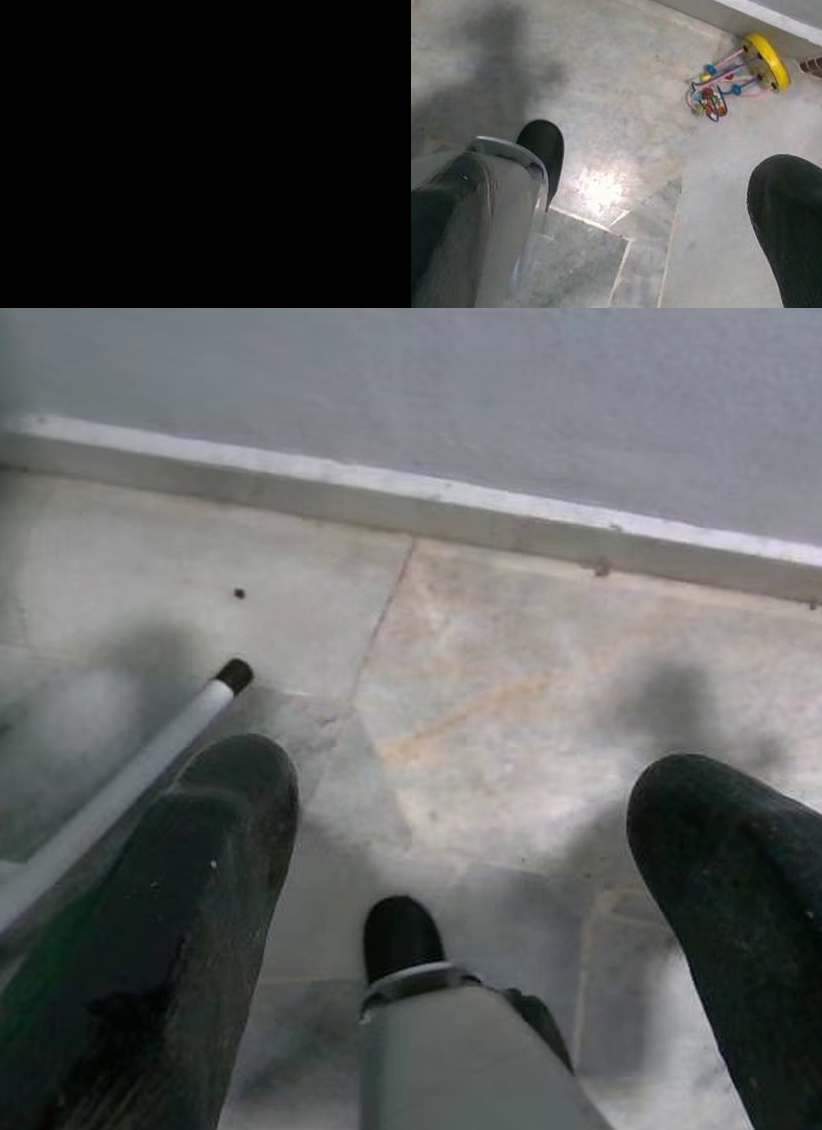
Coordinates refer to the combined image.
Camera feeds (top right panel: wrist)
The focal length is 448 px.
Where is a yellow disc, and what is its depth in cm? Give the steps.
Pixel: (768, 61)
Edges: (747, 36), (781, 91)
Apparent size = sqrt((781 - 747)^2 + (91 - 36)^2) = 65 px
Physical size ≈ 8.4 cm
Depth = focal length * physical size / apparent size = 448 * 8.4 / 65 = 57.9 cm
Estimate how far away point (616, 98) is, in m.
0.632
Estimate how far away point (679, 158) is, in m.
0.641
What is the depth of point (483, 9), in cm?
61.9
